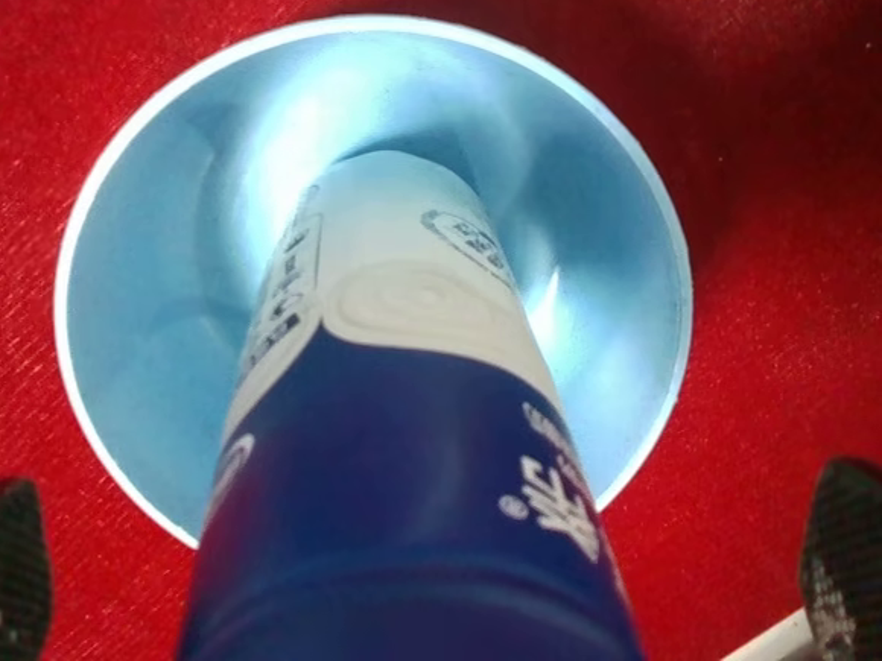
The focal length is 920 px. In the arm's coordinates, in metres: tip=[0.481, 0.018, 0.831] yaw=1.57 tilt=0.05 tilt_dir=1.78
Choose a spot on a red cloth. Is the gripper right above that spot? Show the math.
Red cloth: pixel (732, 46)
Spot straight below the gripper: (392, 257)
Gap right in the picture: about 0.076 m
Gap up in the picture: about 0.048 m
Picture right, in the arm's axes = (cos(yaw), sin(yaw)) = (cos(1.57), sin(1.57)) = (0.001, 1.000)
Picture up, in the arm's axes = (-sin(yaw), cos(yaw)) = (-1.000, 0.001)
Move = gap right * picture right + gap up * picture up = 0.076 * (0.001, 1.000) + 0.048 * (-1.000, 0.001) = (-0.048, 0.076) m
Goal = tip + move = (0.481, 0.018) + (-0.048, 0.076) = (0.433, 0.094) m
Distance to move = sqrt((-0.048)^2 + 0.076^2) = 0.090 m
Lined up (within 0.02 m)? 0.090 >= 0.02, so no
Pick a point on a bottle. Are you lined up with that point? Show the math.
Bottle: pixel (403, 515)
Spot straight below the gripper: (392, 257)
Gap right in the picture: about -0.005 m
Gap up in the picture: about 0.022 m (measured in the arm's xy plane; from this camera angle, the point appears below the landing spot)
Picture right, in the arm's axes = (cos(yaw), sin(yaw)) = (cos(1.57), sin(1.57)) = (0.001, 1.000)
Picture up, in the arm's axes = (-sin(yaw), cos(yaw)) = (-1.000, 0.001)
Move = gap right * picture right + gap up * picture up = -0.005 * (0.001, 1.000) + 0.022 * (-1.000, 0.001) = (-0.022, -0.005) m
Goal = tip + move = (0.481, 0.018) + (-0.022, -0.005) = (0.459, 0.013) m
Distance to move = sqrt((-0.022)^2 + (-0.005)^2) = 0.023 m
Lined up (within 0.02 m)? 0.023 >= 0.02, so no
